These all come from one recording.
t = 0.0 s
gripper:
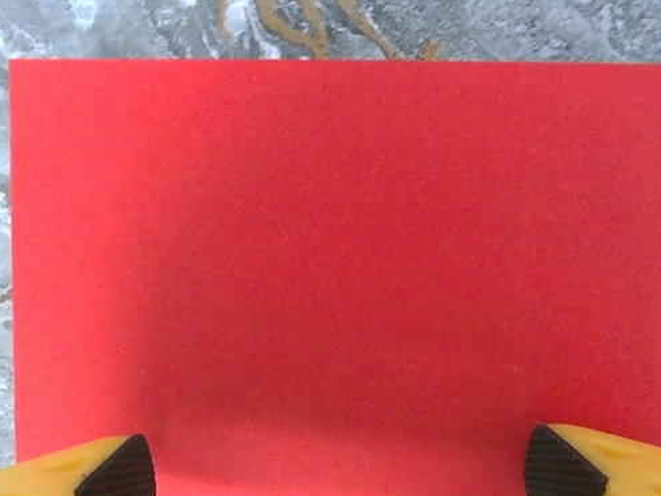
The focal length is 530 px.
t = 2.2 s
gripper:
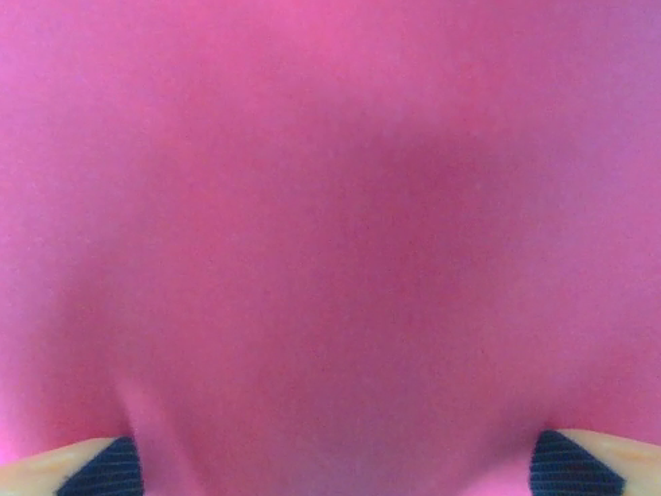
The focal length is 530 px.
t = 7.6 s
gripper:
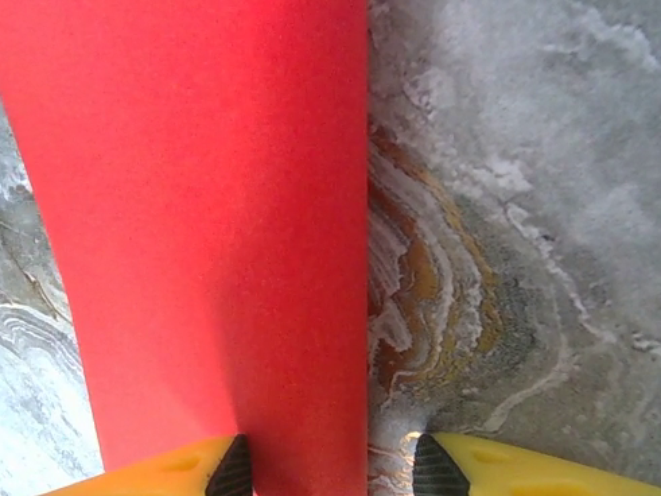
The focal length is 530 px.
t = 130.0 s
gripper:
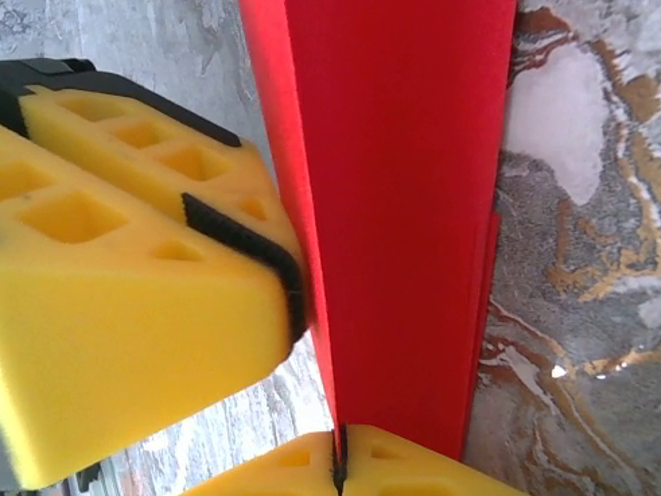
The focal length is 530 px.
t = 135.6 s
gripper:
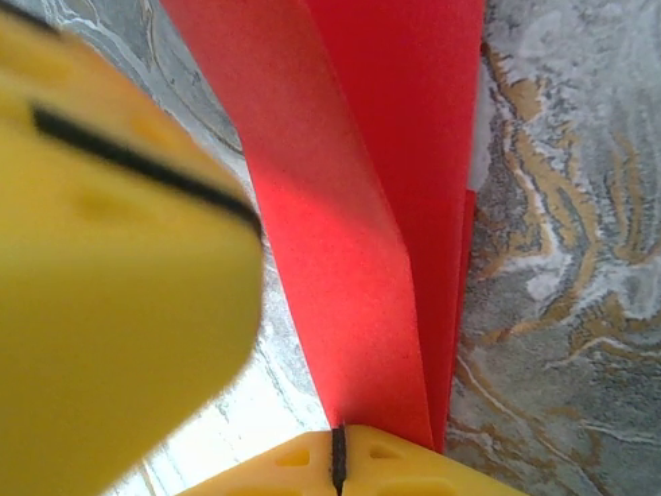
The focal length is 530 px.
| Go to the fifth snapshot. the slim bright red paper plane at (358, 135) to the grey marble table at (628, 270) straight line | 1.6 inches |
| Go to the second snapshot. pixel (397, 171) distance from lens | 3.0 inches |
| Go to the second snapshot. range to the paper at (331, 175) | 3.0 inches |
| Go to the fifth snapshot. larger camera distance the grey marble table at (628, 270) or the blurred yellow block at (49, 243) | the grey marble table |
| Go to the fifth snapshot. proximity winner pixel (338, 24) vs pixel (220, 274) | pixel (220, 274) |
